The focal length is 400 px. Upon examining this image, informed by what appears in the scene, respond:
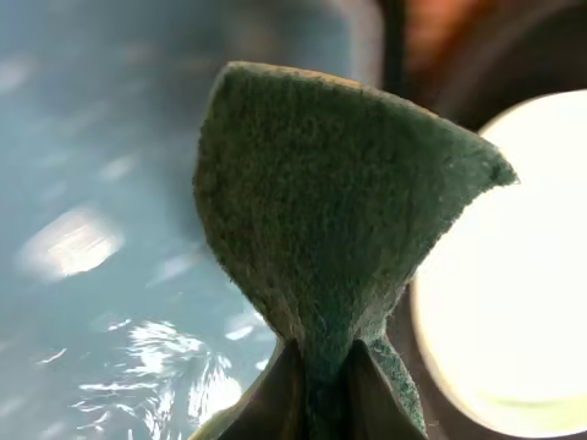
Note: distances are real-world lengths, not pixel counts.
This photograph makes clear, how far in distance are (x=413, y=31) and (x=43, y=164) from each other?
0.556 ft

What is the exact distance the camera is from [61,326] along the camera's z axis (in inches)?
6.79

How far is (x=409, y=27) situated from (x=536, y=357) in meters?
0.208

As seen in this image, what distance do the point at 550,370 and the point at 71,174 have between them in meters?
0.286

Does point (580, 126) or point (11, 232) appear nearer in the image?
point (11, 232)

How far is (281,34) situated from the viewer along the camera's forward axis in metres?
0.173

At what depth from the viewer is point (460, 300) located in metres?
0.217

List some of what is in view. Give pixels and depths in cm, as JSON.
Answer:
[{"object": "green sponge", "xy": [322, 209], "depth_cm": 8.5}]

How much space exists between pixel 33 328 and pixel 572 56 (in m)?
0.290

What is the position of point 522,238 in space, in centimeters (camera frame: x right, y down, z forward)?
(13.3, 1.1, 22.0)

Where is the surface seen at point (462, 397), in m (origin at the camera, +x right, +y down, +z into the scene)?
(0.100, 0.105, 0.226)

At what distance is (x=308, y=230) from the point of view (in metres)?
0.085

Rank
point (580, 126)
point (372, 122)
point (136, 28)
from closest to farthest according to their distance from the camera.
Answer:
1. point (372, 122)
2. point (136, 28)
3. point (580, 126)

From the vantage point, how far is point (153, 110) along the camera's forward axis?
168 mm

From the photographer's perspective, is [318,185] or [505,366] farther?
[505,366]

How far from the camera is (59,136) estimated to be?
164 millimetres

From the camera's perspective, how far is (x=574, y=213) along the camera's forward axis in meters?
0.224

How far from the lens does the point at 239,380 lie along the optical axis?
0.189 metres
